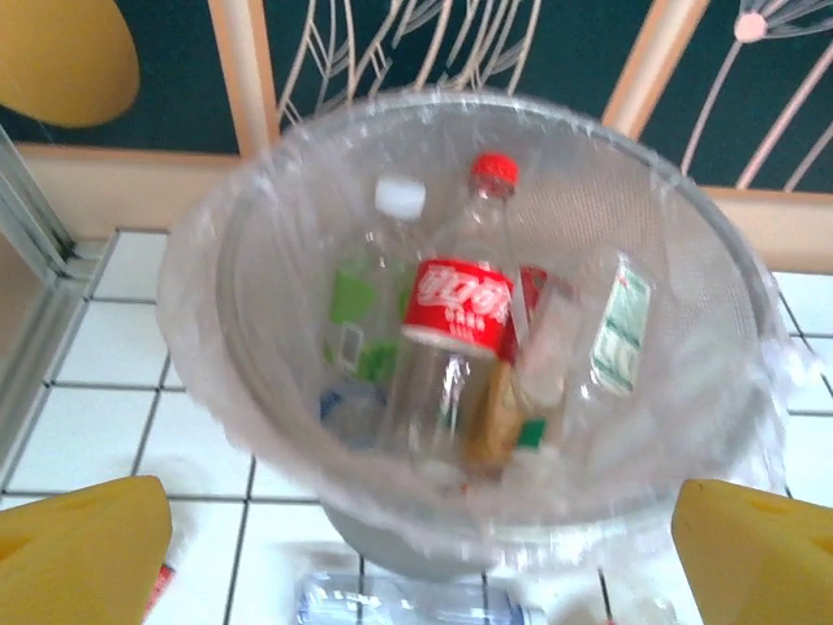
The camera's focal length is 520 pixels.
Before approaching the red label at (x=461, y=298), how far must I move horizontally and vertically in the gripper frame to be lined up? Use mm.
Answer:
Right: 24mm and down: 50mm.
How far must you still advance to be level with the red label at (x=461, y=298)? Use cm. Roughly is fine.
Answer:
20cm.
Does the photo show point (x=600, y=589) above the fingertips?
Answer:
No.
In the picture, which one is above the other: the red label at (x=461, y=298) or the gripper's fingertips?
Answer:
The red label at (x=461, y=298).
